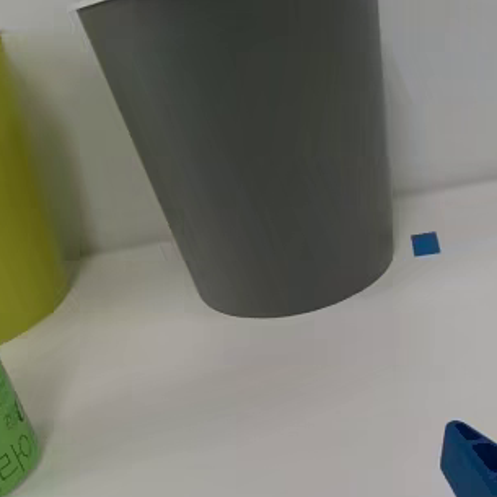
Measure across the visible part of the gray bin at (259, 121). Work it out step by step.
Real size ≈ 16.1 cm
Edge pixels: (147, 171), (381, 104)
Apparent size = √((381 − 147)² + (171 − 104)²) = 243 px
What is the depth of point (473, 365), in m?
0.346
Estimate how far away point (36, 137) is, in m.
0.612
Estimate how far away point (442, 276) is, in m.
0.439
